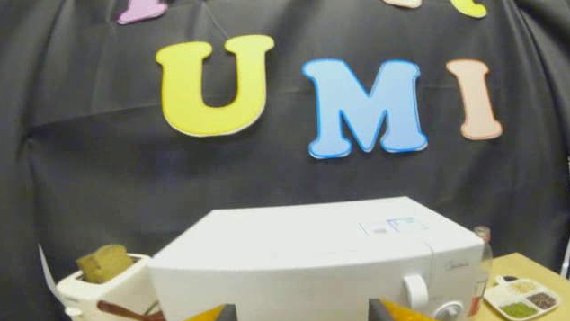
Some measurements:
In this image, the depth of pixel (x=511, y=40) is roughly 30.3 inches.
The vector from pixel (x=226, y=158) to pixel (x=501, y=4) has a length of 51.7 inches.
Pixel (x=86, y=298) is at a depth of 14.0 inches.
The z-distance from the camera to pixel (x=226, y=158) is 29.4 inches.
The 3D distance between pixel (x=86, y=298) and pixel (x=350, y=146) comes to 29.2 inches.
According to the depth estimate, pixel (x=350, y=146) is 30.3 inches from the camera.
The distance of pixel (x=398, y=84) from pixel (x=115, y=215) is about 36.8 inches.
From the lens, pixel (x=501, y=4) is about 30.8 inches away.
